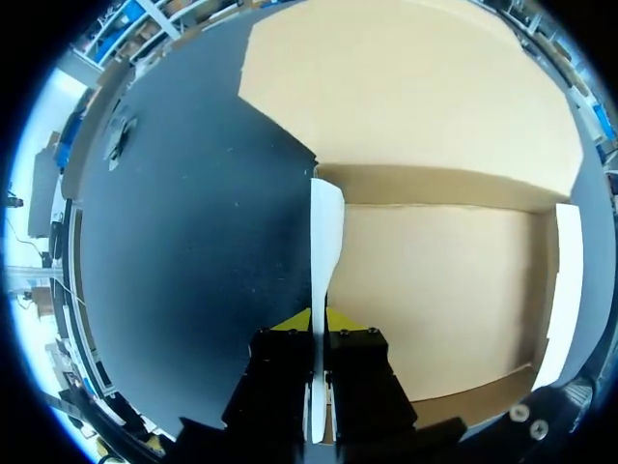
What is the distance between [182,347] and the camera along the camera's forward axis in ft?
0.423

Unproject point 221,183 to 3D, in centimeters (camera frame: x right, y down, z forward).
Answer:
(-7.0, -4.1, 13.3)

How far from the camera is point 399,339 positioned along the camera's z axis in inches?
4.13

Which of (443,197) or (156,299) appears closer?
(443,197)

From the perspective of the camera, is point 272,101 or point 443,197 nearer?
point 443,197

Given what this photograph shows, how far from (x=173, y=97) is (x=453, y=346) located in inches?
15.06

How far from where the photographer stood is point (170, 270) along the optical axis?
0.445ft

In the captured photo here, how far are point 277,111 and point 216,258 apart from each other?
0.116 m

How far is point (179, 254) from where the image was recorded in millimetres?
135

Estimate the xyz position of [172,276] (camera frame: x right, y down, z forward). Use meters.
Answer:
(-0.120, 0.031, 0.135)

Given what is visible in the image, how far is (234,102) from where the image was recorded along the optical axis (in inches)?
5.52

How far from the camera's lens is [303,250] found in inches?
4.67

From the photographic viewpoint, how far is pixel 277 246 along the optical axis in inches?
4.78

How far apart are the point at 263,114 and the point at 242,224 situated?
88 millimetres

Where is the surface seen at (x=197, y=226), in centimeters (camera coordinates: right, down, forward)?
(-9.0, -0.9, 13.4)

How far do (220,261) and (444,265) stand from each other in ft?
0.474

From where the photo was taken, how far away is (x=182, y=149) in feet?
0.479

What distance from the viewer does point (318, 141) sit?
0.398 feet

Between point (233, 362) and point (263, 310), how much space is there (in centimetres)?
5.4

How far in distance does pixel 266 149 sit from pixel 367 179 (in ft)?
0.236

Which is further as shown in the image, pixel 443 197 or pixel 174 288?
pixel 174 288
